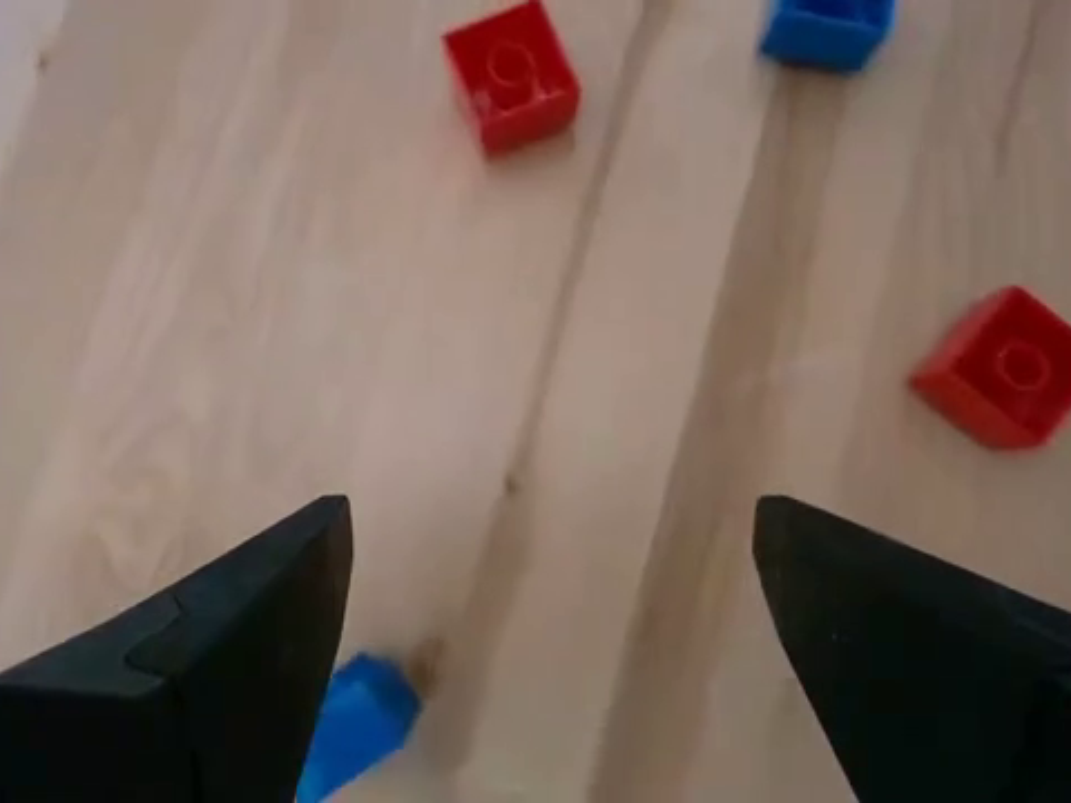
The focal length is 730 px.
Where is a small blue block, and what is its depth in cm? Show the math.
Position in the image: (824, 34)
Edges: (766, 36), (886, 36)
Size in the image = 886 - 766 = 120 px
Real size ~ 3.2 cm
Distance from the camera = focal length * real size / size in the image = 730 * 3.2 / 120 = 19.5 cm
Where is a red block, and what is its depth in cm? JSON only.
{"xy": [1007, 375], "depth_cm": 19.1}
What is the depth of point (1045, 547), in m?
0.209
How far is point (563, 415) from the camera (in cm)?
22.0
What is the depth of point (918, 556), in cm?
8.1
